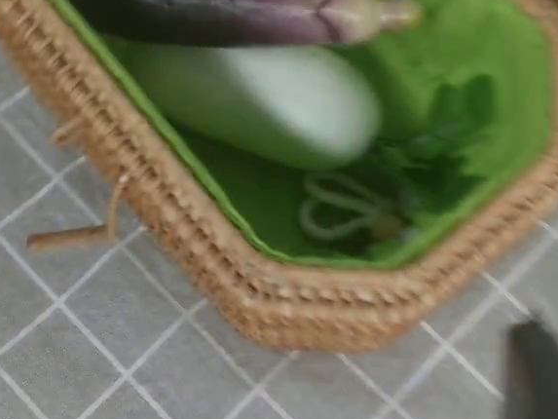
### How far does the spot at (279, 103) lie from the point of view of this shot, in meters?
0.401 m

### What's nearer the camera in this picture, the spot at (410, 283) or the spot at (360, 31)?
the spot at (410, 283)

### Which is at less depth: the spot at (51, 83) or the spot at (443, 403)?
the spot at (51, 83)

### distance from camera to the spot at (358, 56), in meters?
0.423 m

